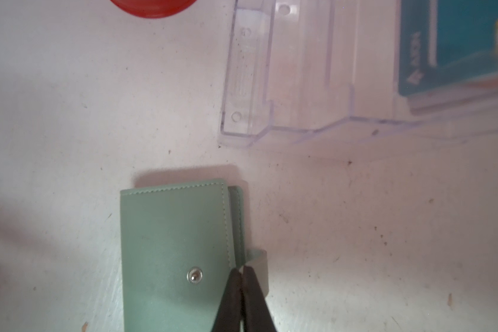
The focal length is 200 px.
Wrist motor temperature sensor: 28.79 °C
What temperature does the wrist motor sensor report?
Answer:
28.79 °C
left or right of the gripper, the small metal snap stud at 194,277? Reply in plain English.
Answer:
Relative to my fingers, the small metal snap stud at 194,277 is on my left.
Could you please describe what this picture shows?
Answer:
The picture shows a pale green stitched case with a small round stud, a clear tray holding a teal item, and part of a red object on a light speckled surface, with dark gripper tips at the bottom edge.
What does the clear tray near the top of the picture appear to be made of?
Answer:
The clear tray appears to be made of transparent plastic.
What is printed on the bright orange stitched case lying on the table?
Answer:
The stitched case is pale green, not orange, and no print is visible on it.
